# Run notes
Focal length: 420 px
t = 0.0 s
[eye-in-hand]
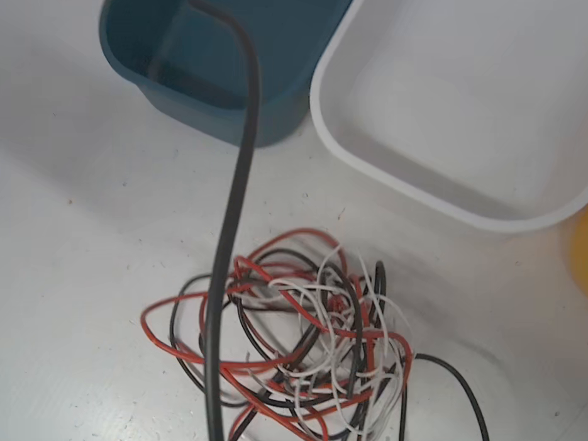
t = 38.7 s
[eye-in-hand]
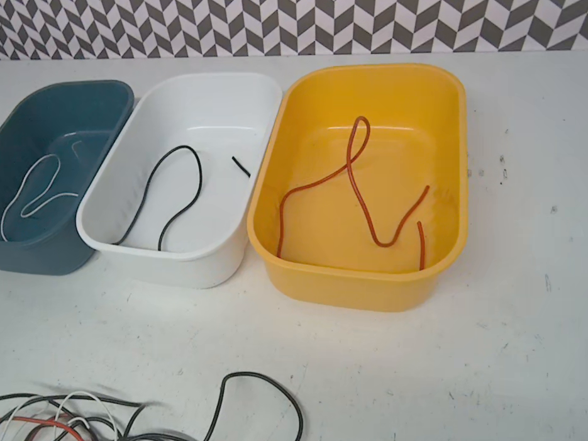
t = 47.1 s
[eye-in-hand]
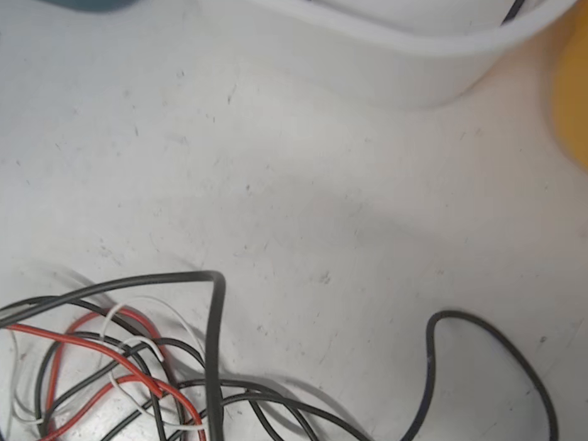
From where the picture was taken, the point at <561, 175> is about 20.8 cm away.
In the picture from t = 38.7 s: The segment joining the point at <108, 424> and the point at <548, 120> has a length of 50.5 cm.
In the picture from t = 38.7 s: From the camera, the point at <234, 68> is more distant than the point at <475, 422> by 34.3 cm.
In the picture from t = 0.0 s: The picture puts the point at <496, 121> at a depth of 33.5 cm.
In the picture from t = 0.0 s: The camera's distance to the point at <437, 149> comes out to 33.2 cm.
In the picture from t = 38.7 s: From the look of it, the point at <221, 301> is 39.6 cm from the camera.
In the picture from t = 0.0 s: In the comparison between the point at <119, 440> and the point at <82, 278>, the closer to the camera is the point at <119, 440>.
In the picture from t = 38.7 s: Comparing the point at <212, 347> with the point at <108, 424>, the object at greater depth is the point at <212, 347>.
